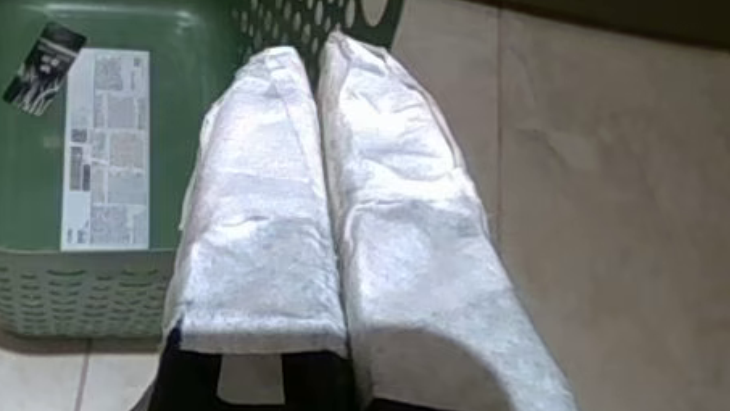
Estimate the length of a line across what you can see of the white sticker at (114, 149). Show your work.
Physical size ≈ 7.4 cm
Opposite edges: (63, 149), (150, 149)
Size in the image = 150 − 63 = 87 px
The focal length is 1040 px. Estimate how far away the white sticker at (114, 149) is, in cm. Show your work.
Distance = focal length × physical size / size in the image = 1040 × 7.4 / 87 = 88.5 cm
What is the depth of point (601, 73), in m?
1.008
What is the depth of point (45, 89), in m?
0.898
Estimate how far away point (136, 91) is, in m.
0.918
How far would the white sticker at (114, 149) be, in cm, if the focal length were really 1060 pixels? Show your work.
Distance = focal length × physical size / size in the image = 1060 × 7.4 / 87 = 90.2 cm
